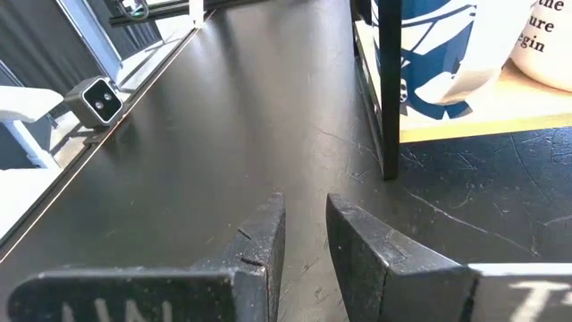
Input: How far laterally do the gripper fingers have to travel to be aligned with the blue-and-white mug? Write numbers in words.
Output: Eight centimetres right
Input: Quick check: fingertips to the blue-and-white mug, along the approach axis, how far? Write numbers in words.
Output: Six centimetres
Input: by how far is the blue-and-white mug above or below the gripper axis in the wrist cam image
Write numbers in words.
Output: Seven centimetres up
